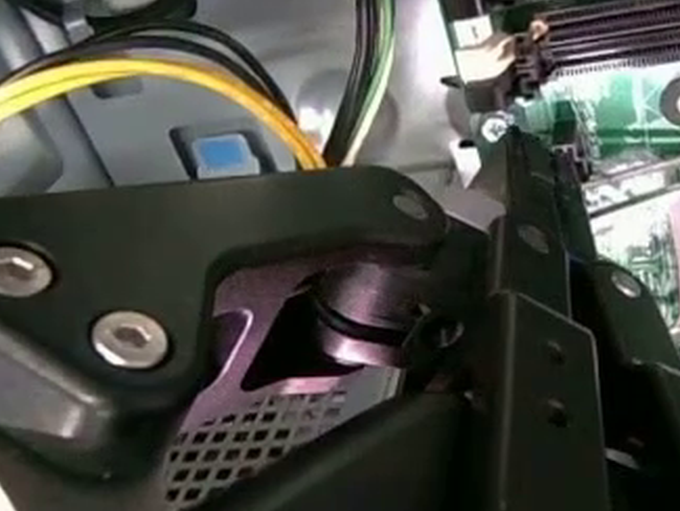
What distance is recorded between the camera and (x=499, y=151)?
0.503ft

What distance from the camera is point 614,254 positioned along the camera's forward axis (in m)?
0.202

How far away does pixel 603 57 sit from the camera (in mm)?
169

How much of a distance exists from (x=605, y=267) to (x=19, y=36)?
0.165 m

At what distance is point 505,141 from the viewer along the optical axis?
0.154 meters

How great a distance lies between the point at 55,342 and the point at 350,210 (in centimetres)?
4.5

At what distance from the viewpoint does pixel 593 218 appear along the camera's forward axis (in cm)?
19.1

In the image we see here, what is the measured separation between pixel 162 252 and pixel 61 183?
0.513 feet

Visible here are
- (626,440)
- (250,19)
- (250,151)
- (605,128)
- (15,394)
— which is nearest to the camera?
(15,394)

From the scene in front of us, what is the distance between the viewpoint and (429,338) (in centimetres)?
10.8

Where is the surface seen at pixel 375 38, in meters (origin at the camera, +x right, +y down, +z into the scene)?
(0.008, -0.047, 0.179)

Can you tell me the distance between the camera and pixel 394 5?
177mm

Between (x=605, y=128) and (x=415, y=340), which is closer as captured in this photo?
(x=415, y=340)

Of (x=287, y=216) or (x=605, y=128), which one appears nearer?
(x=287, y=216)

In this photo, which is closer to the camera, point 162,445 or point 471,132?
point 162,445

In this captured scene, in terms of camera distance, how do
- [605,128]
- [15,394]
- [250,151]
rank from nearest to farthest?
[15,394], [605,128], [250,151]

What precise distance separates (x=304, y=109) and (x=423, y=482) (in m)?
0.151

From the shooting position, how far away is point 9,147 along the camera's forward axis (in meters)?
0.213

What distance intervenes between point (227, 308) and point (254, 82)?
0.070m

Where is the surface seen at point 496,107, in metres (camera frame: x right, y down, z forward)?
(0.032, -0.030, 0.166)

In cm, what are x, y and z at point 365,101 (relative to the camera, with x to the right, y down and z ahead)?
(0.6, -3.4, 18.6)

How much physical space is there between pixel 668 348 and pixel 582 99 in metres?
0.085

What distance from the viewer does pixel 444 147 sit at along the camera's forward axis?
209 mm
